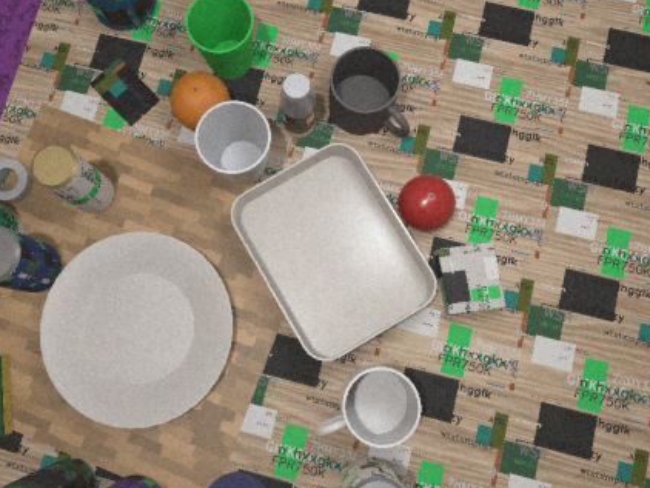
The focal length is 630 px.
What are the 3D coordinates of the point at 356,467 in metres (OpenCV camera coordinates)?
(0.035, 0.251, 0.712)

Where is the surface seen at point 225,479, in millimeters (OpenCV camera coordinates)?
(-119, 280, 746)

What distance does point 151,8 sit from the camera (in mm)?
831

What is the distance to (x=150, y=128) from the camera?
32.24 inches

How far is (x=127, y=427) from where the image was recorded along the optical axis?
0.73 meters

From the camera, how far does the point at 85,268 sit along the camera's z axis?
0.77m

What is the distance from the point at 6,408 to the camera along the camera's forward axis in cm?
74.4

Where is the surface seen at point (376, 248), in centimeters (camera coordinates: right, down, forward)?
(6.4, 0.5, 79.5)

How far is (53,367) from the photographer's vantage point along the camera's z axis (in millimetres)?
746

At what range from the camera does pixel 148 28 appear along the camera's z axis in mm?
842

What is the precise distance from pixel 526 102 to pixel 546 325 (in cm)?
29.0

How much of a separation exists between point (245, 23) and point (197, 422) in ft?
1.64

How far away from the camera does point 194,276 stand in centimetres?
77.4

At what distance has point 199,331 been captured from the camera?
2.527 ft
